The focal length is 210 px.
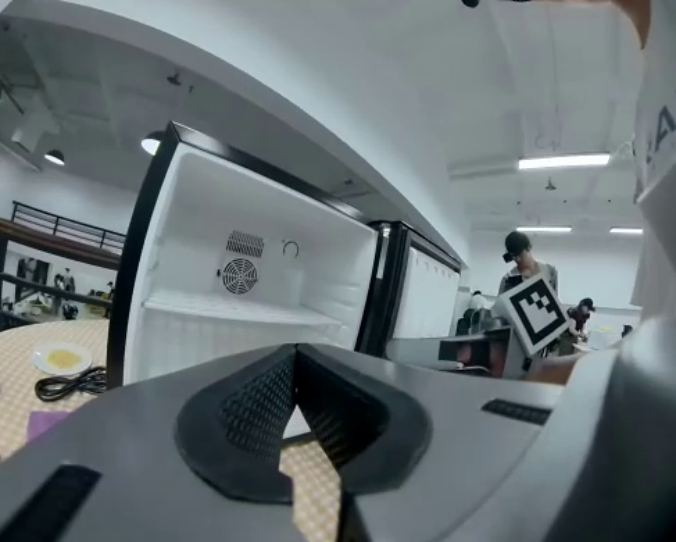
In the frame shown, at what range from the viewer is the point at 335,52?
1.17 m

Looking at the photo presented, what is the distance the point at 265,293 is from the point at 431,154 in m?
3.06

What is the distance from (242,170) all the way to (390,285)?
0.28 m

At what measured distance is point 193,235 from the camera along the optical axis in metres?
0.33

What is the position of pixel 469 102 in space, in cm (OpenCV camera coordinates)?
(172.0, -195.6, 193.4)

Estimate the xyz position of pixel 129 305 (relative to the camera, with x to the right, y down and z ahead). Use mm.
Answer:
(-191, 40, 139)

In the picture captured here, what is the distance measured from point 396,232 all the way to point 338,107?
4.603ft

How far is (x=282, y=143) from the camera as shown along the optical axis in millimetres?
2538

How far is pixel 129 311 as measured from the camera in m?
0.14

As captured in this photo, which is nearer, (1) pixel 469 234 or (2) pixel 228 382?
(2) pixel 228 382

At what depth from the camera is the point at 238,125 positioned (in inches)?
85.00

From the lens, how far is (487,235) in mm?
4662

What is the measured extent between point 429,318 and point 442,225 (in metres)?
3.05

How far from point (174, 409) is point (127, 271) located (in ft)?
0.57

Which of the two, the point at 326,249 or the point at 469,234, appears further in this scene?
the point at 469,234

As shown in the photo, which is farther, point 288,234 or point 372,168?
point 372,168

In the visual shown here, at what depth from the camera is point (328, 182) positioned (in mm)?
3459

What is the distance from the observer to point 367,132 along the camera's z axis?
4.977ft

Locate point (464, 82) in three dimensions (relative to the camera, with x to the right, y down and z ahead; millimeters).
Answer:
(1546, -2019, 1694)

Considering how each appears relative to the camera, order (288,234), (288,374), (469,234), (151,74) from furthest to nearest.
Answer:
(469,234) → (151,74) → (288,234) → (288,374)

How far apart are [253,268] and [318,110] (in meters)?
1.23

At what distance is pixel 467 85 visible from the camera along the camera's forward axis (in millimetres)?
1719

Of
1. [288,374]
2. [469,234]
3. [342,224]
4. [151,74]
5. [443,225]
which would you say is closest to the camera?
[288,374]
